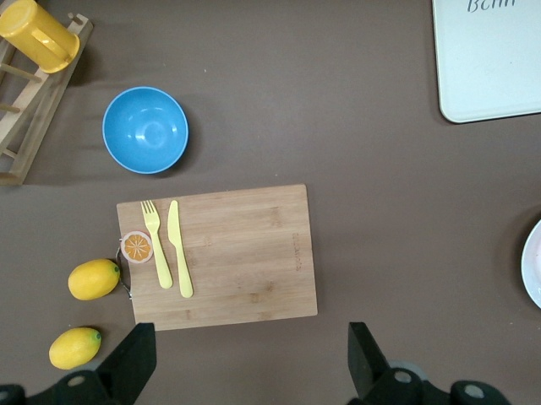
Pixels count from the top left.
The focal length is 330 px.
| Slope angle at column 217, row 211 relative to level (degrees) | 1 deg |
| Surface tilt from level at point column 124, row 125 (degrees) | 47 deg |
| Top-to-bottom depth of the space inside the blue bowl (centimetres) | 4.0cm |
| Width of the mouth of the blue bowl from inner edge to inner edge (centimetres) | 12.4cm |
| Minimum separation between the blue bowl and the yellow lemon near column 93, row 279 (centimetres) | 15.9cm |
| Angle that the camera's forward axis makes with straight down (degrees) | 5 deg |
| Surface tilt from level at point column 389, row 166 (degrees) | 0 deg |
